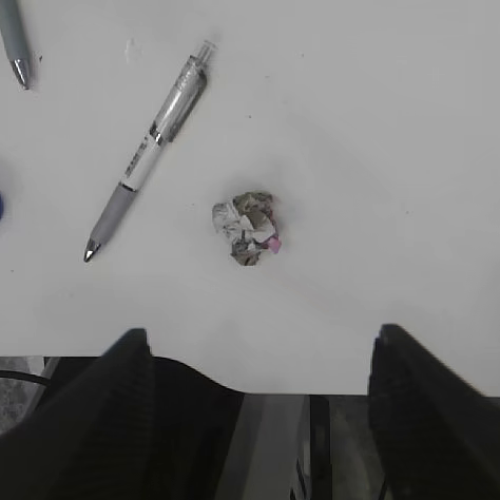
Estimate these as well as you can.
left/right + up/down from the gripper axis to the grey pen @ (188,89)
Left 1.4 inches / up 1.0 inches.

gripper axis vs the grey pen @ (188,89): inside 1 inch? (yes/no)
No.

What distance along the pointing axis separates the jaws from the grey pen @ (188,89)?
Roughly 8.0 inches.

